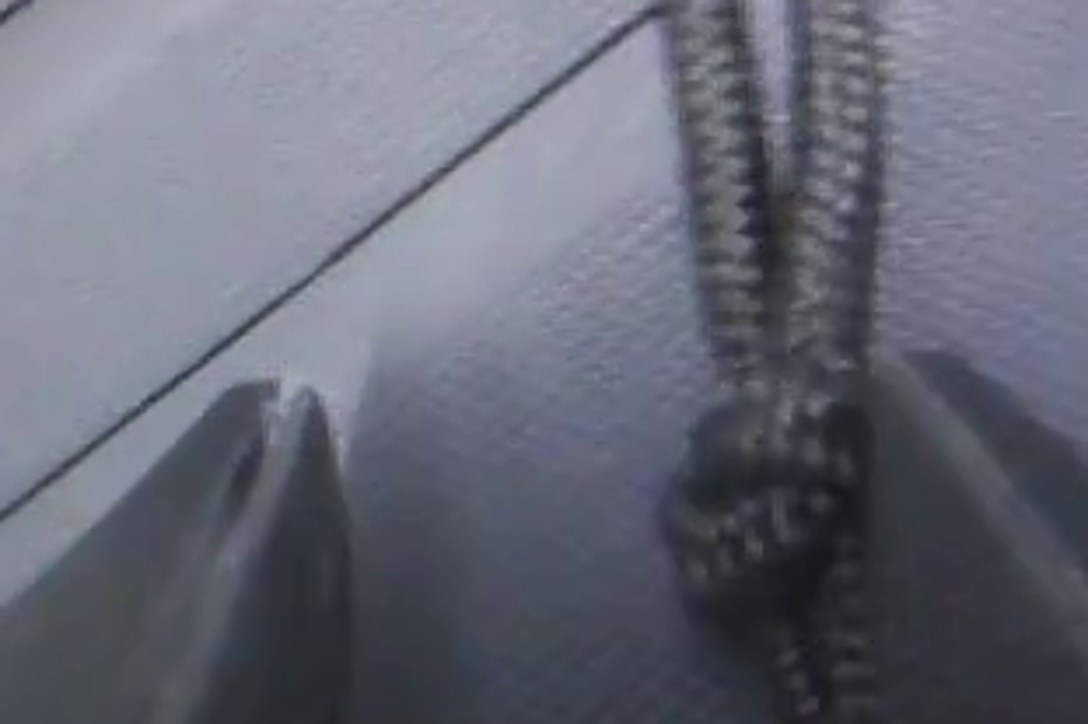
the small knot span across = 0.012 metres.
